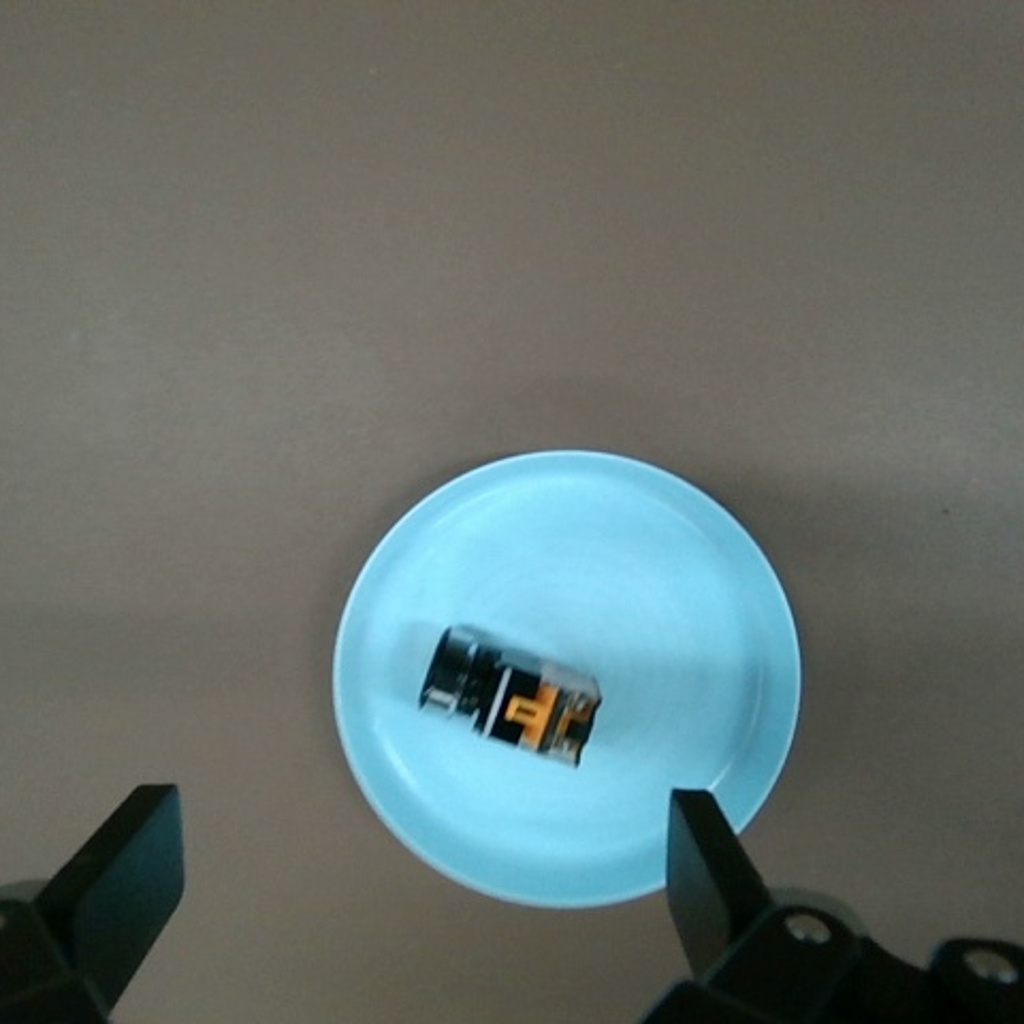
Input: Could you tell me the width of the light-blue plate at (x=589, y=560)? Give it in cm. No need to be exact. Number only.
Output: 19
Input: Find the distance between the light-blue plate at (x=589, y=560) and the camera. Give it in cm. No need to be exact. Number only.
Output: 34
